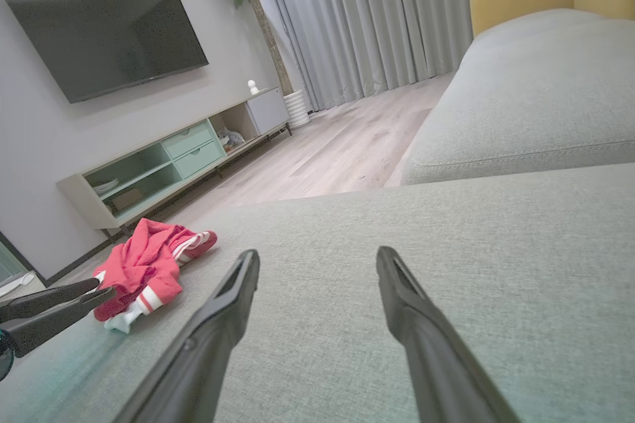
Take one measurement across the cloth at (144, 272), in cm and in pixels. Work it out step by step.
Actual span ≈ 15.3 cm
Opposite edges: (105, 320), (183, 226)
Apparent span = sqrt((183 - 105)^2 + (320 - 226)^2) = 122 px
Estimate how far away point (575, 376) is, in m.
0.12
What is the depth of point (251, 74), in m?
3.03
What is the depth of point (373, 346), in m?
0.17
